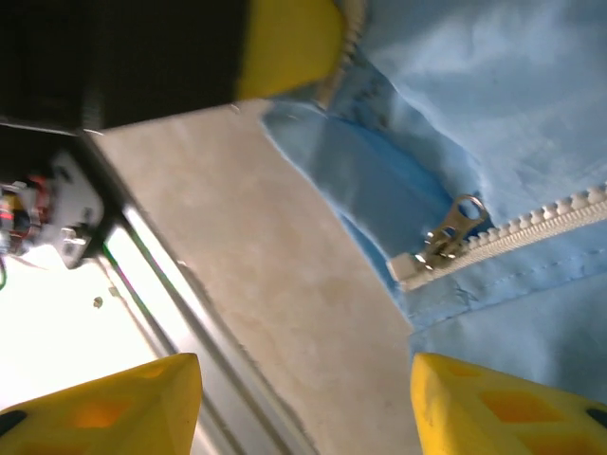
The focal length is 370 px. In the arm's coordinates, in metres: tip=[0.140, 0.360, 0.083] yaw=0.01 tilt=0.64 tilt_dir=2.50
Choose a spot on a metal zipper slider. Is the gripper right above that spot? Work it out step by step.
Metal zipper slider: pixel (450, 230)
Spot straight below the gripper: (395, 302)
Gap right in the picture ≈ 0.025 m
Gap up in the picture ≈ 0.033 m
Picture right, in the arm's axes = (cos(yaw), sin(yaw)) = (cos(0.01), sin(0.01)) = (1.000, 0.010)
Picture up, in the arm's axes = (-sin(yaw), cos(yaw)) = (-0.010, 1.000)
Move = gap right * picture right + gap up * picture up = 0.025 * (1.000, 0.010) + 0.033 * (-0.010, 1.000) = (0.025, 0.033) m
Target = tip + move = (0.140, 0.360) + (0.025, 0.033) = (0.165, 0.393) m
Distance to move = sqrt(0.025^2 + 0.033^2) = 0.041 m
Lined up (within 0.02 m)? 0.041 >= 0.02, so no
